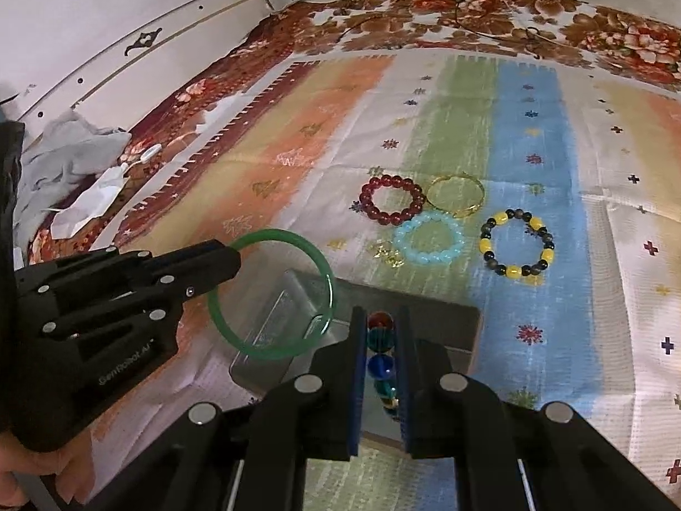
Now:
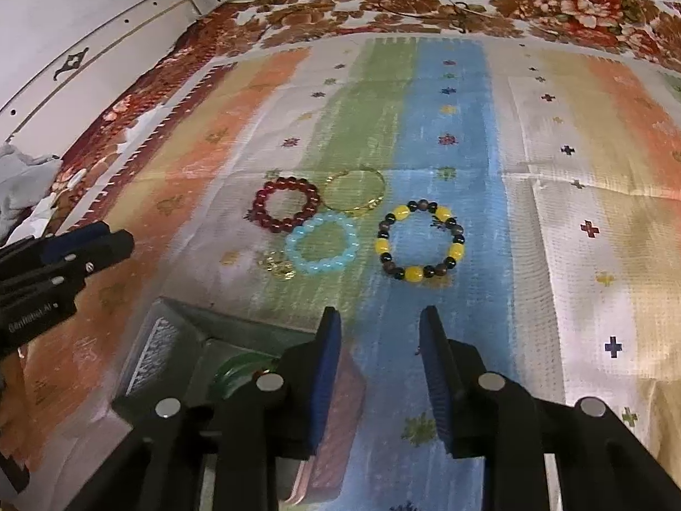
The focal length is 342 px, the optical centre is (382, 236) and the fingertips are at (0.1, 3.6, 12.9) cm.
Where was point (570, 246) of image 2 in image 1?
[635, 260]
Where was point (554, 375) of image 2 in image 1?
[626, 361]
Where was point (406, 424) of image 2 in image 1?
[510, 395]
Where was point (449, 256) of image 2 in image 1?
[542, 259]
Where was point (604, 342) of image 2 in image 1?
[660, 341]
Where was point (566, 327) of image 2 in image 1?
[633, 326]
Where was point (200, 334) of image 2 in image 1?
[314, 309]
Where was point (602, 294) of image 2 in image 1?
[660, 302]
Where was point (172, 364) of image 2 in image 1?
[285, 336]
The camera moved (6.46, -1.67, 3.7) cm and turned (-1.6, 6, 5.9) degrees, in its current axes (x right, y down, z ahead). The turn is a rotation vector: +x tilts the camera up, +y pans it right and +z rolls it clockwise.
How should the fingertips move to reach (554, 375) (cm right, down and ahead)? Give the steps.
In image 1: (626, 361)
Lens distortion: too large to triangulate
Estimated depth ≈ 18.7 cm
Right of the camera ≈ 11.1 cm
Down from the camera ≈ 9.0 cm
Offset = (right, down, depth) - fingertips = (11.1, 9.0, 18.7) - (0.1, 3.6, 12.9) = (11.0, 5.4, 5.8) cm
If I closed now, would that point be between the fingertips? no
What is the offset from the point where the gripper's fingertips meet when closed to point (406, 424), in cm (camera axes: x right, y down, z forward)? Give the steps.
In image 1: (510, 395)
Lens distortion: too large to triangulate
Estimated depth ≈ 18.8 cm
Right of the camera ≈ 1.5 cm
Down from the camera ≈ 11.6 cm
Offset = (right, down, depth) - fingertips = (1.5, 11.6, 18.8) - (0.1, 3.6, 12.9) = (1.4, 8.0, 5.9) cm
If I closed now, would that point be between the fingertips? no
